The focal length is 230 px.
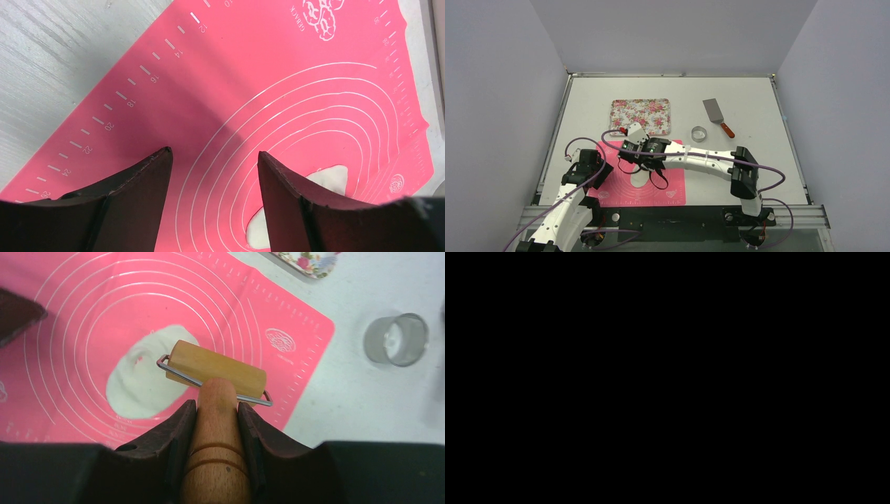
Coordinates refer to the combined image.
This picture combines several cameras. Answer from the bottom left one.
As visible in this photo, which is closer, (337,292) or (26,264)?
(26,264)

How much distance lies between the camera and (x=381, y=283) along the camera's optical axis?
1.018 ft

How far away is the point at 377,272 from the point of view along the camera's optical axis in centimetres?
30.6

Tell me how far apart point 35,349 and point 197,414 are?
0.218 m

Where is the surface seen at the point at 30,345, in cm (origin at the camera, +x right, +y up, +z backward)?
(-20.2, 3.4, -23.9)

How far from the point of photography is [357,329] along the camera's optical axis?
315mm

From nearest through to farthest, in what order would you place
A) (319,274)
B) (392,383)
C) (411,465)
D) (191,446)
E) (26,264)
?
(411,465) → (191,446) → (26,264) → (319,274) → (392,383)

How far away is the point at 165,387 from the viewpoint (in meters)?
0.271

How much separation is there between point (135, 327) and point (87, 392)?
0.092m

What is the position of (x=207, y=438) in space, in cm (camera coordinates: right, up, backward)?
(-0.6, -2.9, -10.7)

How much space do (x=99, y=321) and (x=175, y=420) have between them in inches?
7.86

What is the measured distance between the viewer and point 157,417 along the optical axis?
276mm

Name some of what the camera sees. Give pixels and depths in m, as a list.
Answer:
- wooden roller [215,370]: 0.214 m

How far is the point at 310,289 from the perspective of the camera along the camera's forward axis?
0.955ft

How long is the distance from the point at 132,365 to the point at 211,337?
9.8 cm

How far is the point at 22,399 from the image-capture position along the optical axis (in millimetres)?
245

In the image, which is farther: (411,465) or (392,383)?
(392,383)

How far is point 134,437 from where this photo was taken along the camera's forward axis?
0.276 meters
